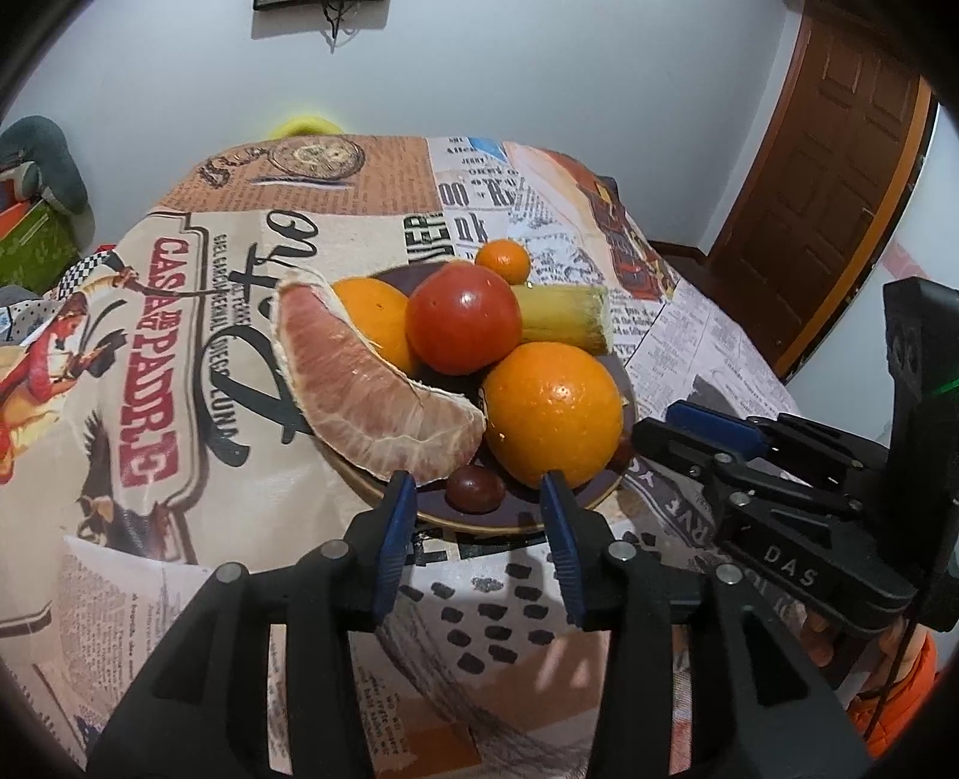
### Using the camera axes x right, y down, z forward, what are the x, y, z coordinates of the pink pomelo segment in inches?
(-1.4, 0.6, 5.4)

